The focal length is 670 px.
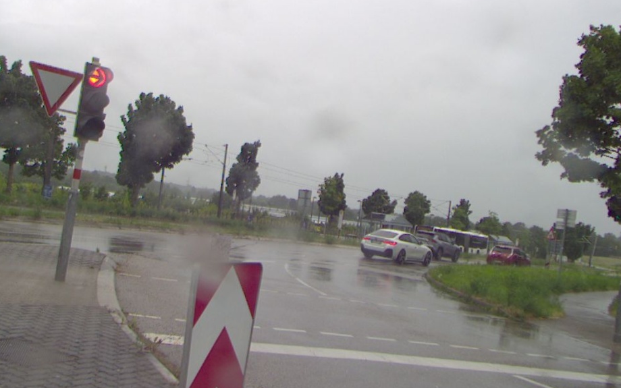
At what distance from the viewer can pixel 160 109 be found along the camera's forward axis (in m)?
49.4

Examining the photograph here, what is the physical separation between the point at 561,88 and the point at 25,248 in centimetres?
1558

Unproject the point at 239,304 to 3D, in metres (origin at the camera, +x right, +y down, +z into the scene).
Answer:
(-1.20, 1.78, 11.00)

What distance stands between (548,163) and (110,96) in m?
15.5

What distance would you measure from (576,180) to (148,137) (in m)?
34.3

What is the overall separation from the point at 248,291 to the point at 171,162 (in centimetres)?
3993

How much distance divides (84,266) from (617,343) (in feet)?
34.7

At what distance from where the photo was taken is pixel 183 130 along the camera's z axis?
50.3 m

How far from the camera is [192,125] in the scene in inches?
1991

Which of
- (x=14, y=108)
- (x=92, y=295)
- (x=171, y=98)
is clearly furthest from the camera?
(x=171, y=98)

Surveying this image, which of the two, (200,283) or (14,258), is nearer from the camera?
(14,258)

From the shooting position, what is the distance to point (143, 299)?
9.99 meters

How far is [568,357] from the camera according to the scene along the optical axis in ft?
36.4

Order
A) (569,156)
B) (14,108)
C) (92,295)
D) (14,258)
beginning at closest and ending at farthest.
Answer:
(92,295) → (14,258) → (569,156) → (14,108)

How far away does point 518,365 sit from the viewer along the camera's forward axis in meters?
9.43

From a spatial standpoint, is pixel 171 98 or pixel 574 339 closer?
pixel 574 339

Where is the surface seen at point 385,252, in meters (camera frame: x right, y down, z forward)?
(3.26, 2.50, 29.83)

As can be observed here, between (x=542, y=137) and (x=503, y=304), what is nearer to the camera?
(x=503, y=304)

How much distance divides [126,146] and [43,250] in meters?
38.1

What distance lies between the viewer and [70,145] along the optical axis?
202 feet

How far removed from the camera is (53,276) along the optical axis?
10.1 m

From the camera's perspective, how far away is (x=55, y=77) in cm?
976

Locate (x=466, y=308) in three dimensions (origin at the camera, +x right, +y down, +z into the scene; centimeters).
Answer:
(422, 303, 1854)
